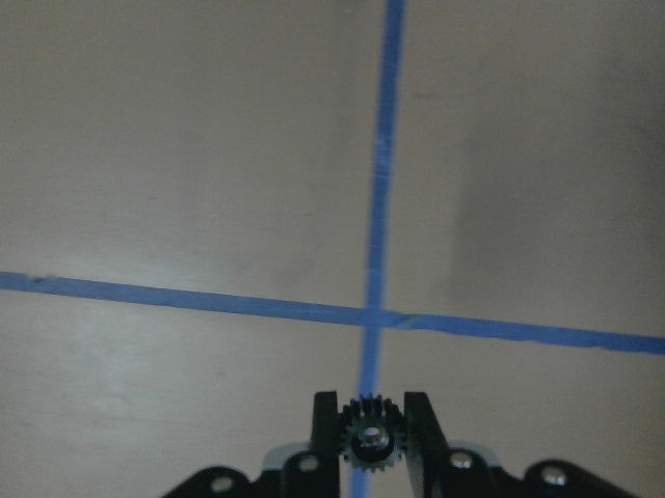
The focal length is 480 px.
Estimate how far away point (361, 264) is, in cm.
25.8
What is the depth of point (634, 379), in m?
0.262
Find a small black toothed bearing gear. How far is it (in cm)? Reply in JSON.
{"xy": [372, 422], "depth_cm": 14.6}
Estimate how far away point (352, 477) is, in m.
0.272
